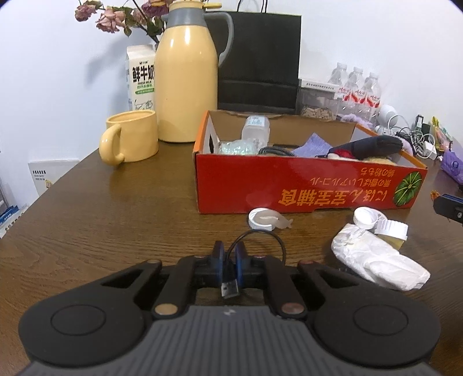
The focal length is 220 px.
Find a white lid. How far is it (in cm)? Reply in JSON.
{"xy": [262, 220], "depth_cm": 21.4}
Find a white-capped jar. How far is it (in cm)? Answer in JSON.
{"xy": [391, 231], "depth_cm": 16.8}
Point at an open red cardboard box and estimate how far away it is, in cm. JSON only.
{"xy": [289, 185], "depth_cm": 21.5}
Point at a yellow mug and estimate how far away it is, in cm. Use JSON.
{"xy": [130, 139], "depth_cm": 32.7}
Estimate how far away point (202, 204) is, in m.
0.225
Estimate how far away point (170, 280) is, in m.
0.075
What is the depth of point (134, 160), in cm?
35.0
